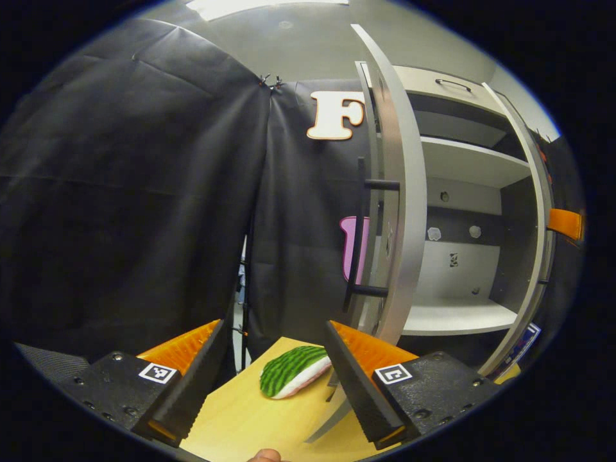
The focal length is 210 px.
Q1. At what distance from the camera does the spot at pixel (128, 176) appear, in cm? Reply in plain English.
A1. Looks like 29.4 cm.

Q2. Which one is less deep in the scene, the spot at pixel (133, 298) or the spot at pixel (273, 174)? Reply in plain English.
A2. Should be the spot at pixel (133, 298).

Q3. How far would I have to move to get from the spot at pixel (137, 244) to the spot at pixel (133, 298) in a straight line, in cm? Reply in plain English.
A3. I get 14.7 cm.

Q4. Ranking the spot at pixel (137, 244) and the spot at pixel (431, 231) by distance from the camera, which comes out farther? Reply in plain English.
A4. The farther one is the spot at pixel (431, 231).

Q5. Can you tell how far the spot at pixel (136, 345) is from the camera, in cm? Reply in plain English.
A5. Close to 29.7 cm.

